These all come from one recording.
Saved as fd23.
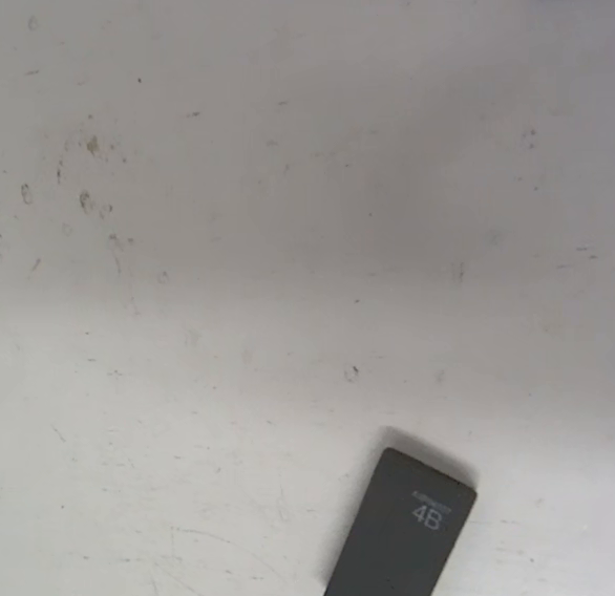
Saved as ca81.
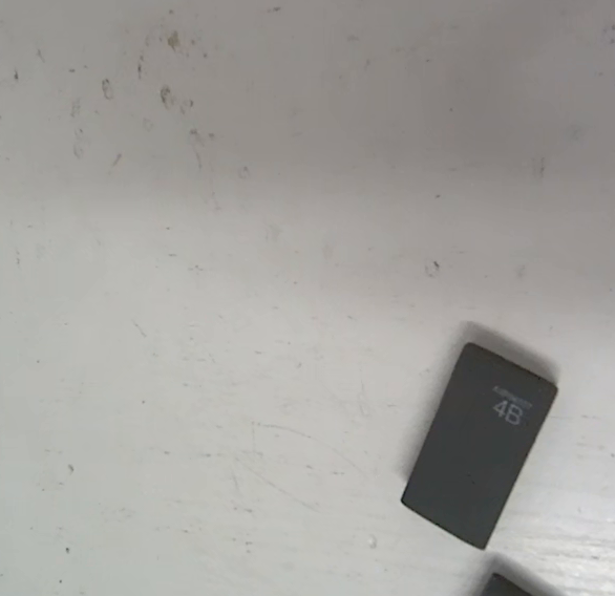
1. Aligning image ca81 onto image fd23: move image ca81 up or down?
down
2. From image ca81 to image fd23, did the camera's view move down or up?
up
